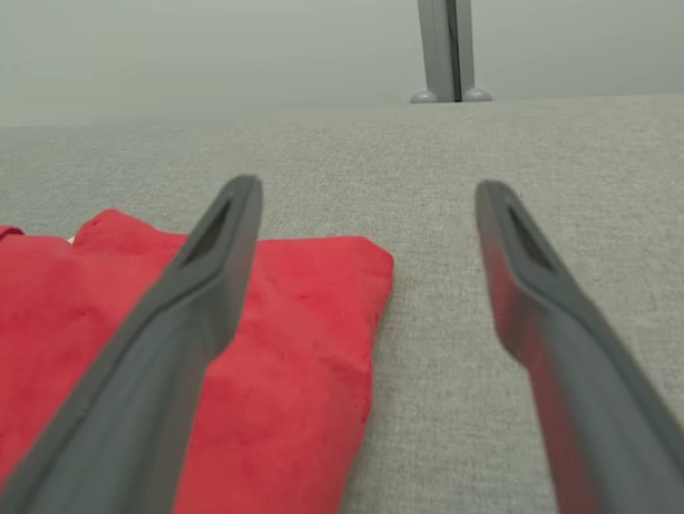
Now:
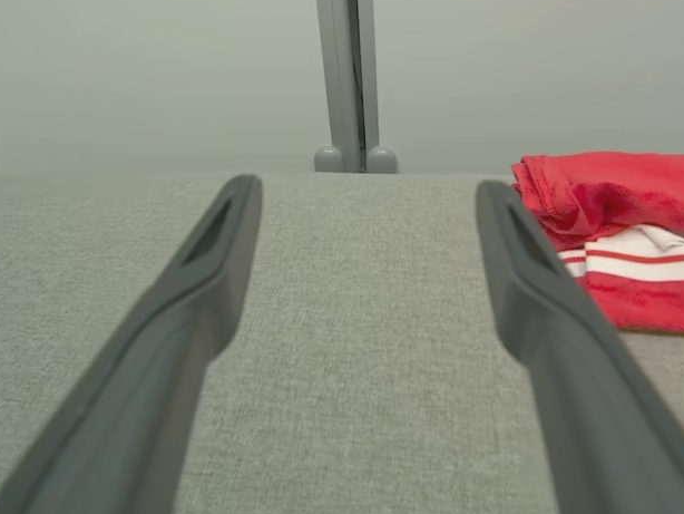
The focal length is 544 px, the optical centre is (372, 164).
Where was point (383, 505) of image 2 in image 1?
hidden
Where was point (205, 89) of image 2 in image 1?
[304, 40]
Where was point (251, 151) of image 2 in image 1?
[348, 98]
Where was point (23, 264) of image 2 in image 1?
[184, 179]
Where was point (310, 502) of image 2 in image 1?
[486, 344]
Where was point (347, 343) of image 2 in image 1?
hidden
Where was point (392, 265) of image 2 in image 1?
[524, 166]
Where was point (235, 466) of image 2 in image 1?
[412, 319]
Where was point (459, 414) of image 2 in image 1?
[613, 278]
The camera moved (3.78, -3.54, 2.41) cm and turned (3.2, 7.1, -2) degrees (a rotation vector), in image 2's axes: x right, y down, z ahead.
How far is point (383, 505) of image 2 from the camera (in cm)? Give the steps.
Match in image 1: hidden, so can't triangulate
Depth by eye ≈ 18.9 cm
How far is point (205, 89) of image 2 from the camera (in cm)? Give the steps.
Match in image 1: (304, 40)
Lens distortion: small
Corrected for the turn = (304, 40) rotated by (-3.2, -7.1, 2) degrees = (239, 66)
Disparity in x = 239 - 205 = 34 px
Pixels from centre = 239 - 372 = -133 px
Depth = (focal length * move right - pixels from centre * move ahead) / disparity = (544 * 3.78 - (-133) * 2.41) / 34 = (2056.32 - (-320.53)) / 34 = 2376.85 / 34 = 69.9 cm
